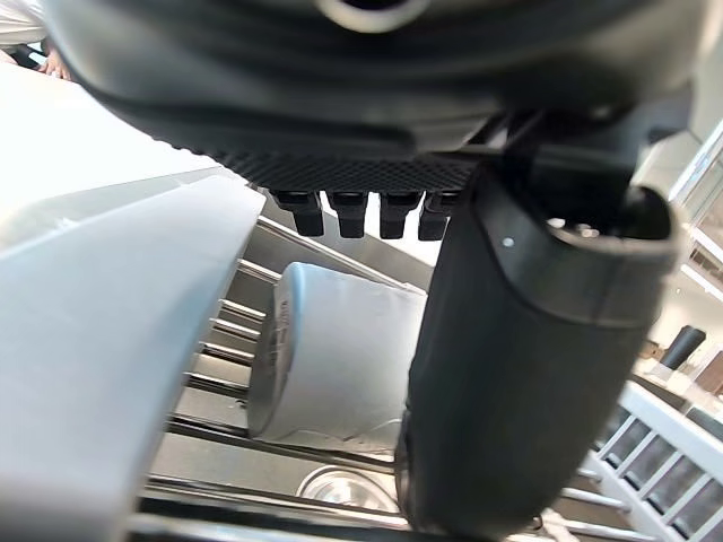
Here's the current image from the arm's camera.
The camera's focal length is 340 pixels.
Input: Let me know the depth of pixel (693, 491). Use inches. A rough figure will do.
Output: 9
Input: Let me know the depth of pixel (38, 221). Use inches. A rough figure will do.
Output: 4
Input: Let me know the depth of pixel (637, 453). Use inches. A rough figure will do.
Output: 11
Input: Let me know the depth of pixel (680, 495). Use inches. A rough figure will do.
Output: 9
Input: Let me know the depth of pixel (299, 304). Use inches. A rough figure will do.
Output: 4
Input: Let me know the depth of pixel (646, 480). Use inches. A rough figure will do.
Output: 10
